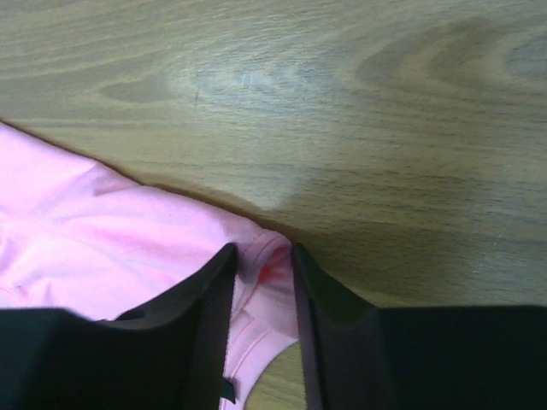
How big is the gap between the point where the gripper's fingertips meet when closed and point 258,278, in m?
0.013

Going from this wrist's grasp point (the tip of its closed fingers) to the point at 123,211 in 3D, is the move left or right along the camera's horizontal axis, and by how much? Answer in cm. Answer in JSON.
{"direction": "left", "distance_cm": 7.2}

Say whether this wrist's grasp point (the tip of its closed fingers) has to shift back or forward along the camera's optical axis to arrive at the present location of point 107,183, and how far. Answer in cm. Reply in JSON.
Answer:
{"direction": "forward", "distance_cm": 2.8}

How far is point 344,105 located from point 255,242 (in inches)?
2.63

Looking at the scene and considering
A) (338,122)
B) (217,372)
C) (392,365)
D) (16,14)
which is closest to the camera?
(392,365)

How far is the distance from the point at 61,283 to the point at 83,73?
0.130 metres

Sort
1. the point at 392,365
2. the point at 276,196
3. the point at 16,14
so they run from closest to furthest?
the point at 392,365 < the point at 276,196 < the point at 16,14

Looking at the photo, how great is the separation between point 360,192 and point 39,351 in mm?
117

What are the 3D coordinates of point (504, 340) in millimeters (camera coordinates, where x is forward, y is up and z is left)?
(32, -13, -22)

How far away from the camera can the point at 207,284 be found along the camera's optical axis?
0.097 meters

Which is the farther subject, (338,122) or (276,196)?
(276,196)

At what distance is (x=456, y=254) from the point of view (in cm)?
12.5

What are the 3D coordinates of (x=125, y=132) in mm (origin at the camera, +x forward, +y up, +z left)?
(173, 38, 77)

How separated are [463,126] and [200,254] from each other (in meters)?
0.122

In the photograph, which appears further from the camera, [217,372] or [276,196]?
[276,196]

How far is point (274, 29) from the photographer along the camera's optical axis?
0.127 m

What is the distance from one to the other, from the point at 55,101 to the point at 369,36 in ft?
0.562

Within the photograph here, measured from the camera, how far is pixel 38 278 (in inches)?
8.62

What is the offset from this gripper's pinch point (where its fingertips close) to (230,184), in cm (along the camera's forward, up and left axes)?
(0.7, 3.0, 1.6)

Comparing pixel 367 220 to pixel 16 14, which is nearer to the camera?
pixel 367 220

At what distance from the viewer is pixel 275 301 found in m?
0.155

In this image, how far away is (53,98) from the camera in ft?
0.613

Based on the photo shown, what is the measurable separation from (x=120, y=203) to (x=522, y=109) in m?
0.173

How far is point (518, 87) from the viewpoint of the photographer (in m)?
0.103

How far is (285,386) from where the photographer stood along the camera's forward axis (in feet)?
0.594

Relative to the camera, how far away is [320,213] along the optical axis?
0.143 metres

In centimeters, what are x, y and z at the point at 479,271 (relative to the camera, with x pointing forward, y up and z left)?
(12.3, -2.4, -7.6)
